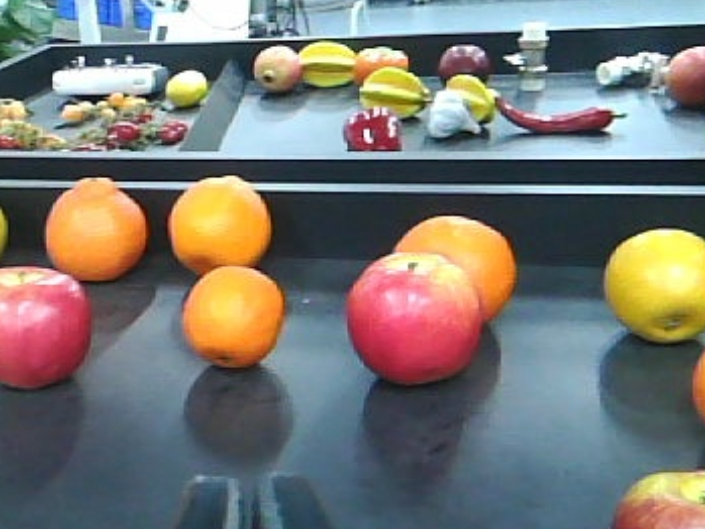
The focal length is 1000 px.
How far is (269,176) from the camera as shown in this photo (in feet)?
3.456

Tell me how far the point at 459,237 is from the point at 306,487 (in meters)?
0.685

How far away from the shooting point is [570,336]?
80.2 cm

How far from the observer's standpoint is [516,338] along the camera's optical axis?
2.623ft

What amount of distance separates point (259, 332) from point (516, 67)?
1031 mm

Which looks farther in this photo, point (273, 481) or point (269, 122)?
point (269, 122)

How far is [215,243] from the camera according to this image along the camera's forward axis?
0.878 metres

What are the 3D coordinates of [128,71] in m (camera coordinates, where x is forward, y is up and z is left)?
(1.590, 0.310, 0.360)

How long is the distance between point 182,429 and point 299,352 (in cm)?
13.8

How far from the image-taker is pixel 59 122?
1504 millimetres

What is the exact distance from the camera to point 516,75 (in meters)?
1.633

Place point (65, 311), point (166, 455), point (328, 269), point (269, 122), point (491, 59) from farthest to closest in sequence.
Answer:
point (491, 59)
point (269, 122)
point (328, 269)
point (65, 311)
point (166, 455)

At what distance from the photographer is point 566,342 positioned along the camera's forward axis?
79.0 centimetres

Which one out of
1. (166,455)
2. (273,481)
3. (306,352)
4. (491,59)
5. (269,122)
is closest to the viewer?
(273,481)

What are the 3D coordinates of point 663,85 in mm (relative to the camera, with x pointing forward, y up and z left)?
(1512, 255, -441)

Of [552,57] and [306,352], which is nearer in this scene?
[306,352]

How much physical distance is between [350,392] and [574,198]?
0.313 m

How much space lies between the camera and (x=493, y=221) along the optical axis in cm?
93.2

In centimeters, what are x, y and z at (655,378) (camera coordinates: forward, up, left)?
(73.1, -8.1, -21.1)

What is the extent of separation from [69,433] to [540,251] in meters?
0.469

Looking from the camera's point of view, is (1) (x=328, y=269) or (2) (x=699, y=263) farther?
(1) (x=328, y=269)

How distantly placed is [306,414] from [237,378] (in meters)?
0.078

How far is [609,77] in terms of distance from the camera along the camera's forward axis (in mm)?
1547
